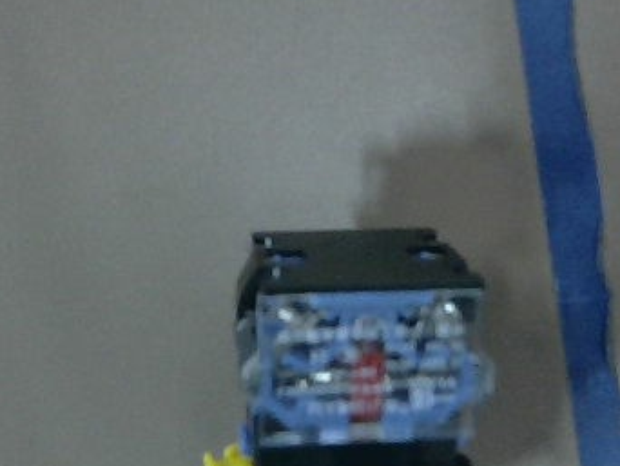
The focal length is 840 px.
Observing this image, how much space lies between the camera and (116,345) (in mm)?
213

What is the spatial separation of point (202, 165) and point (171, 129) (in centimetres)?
1.1

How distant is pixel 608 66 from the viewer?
0.487 ft

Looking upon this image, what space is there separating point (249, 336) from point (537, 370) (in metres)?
0.070

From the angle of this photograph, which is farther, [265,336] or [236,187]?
[236,187]

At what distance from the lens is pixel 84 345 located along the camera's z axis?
217 millimetres

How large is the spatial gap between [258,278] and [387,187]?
0.051 m

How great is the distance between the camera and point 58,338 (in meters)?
0.220

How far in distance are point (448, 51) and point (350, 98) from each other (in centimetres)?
2.2

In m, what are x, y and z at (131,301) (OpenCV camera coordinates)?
(-0.044, 0.017, 0.207)

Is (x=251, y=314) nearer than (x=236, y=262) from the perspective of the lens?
Yes

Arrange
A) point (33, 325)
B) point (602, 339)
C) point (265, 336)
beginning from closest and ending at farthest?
point (265, 336) → point (602, 339) → point (33, 325)

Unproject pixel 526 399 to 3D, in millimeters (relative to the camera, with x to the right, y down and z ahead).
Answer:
(44, 34, 174)

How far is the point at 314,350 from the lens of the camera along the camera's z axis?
125 mm

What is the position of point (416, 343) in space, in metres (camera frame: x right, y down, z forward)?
(0.016, 0.016, 0.127)

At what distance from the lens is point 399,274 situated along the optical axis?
0.129 meters

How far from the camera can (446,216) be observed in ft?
0.552

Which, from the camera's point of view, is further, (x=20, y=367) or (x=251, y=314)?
(x=20, y=367)

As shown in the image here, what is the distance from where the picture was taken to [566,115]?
6.05 inches

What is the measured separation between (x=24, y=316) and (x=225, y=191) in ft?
0.246

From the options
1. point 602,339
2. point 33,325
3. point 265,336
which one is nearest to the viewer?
point 265,336

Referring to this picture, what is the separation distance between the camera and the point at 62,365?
223mm

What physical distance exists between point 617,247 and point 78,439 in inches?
5.88
